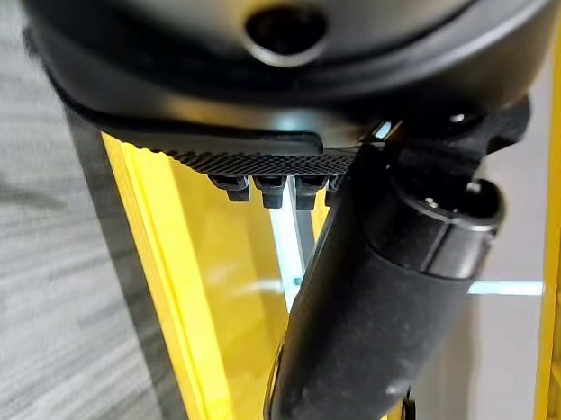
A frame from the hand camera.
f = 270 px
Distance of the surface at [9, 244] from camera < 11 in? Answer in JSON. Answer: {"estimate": false}
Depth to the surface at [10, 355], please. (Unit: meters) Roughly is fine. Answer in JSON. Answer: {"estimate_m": 0.49}
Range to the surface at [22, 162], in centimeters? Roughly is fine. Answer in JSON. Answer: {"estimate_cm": 53}
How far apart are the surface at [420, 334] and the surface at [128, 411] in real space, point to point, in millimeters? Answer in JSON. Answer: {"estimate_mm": 845}
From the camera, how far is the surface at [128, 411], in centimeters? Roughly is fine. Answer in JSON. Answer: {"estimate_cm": 65}
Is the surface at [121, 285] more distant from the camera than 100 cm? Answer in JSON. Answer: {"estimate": false}
